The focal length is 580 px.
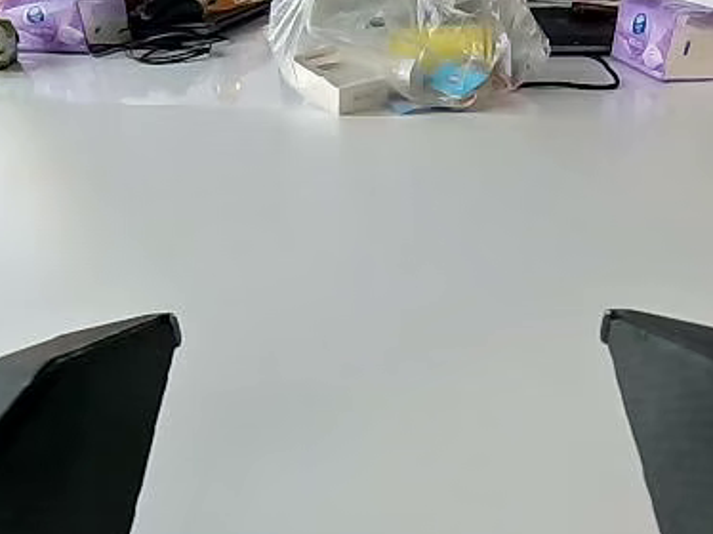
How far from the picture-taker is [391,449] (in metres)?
0.205

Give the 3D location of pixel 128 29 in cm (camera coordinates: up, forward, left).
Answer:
(32.8, 84.2, 31.3)

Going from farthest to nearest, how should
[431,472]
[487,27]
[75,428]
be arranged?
[487,27]
[431,472]
[75,428]

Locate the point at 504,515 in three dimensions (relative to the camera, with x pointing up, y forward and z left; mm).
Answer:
(-79, 177, -47)

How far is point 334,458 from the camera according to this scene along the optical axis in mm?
203

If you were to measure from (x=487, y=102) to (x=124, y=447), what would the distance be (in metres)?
0.560

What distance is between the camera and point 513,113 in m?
0.552

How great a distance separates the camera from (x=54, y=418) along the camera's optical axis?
0.226 feet

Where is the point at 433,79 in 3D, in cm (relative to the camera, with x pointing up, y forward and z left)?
(17.5, 54.5, -7.3)

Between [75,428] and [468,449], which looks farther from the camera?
[468,449]

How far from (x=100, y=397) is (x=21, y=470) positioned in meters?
0.016

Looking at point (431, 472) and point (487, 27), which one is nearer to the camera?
point (431, 472)

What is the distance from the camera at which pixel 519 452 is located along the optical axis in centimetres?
19.9

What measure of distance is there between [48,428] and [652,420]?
0.081m

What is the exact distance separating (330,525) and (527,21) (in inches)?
21.35

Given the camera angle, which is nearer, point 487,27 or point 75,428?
point 75,428

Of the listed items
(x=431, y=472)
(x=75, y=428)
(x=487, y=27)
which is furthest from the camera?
(x=487, y=27)

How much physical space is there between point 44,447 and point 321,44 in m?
0.524

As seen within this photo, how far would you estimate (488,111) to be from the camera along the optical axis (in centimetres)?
56.0

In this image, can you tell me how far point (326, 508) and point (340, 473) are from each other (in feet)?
0.046

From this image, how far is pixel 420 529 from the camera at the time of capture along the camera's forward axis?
0.576 ft

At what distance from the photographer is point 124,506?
8.3 centimetres

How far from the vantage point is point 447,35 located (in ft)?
1.777
